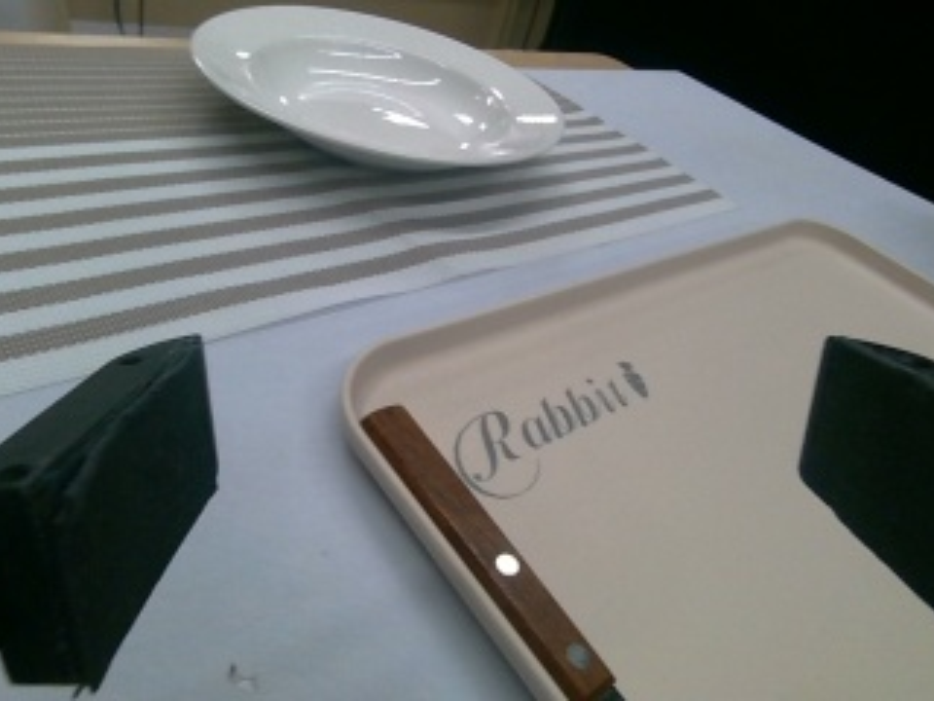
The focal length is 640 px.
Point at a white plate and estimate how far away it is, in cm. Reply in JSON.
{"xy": [404, 100], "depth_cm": 40.8}
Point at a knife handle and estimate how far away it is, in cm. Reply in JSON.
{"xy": [538, 617], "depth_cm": 15.6}
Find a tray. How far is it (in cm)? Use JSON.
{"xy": [605, 401], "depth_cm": 24.3}
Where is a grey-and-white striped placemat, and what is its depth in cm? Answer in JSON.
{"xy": [106, 217], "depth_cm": 25.7}
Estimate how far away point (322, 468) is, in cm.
19.1
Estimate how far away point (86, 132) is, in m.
0.30
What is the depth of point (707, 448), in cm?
23.8
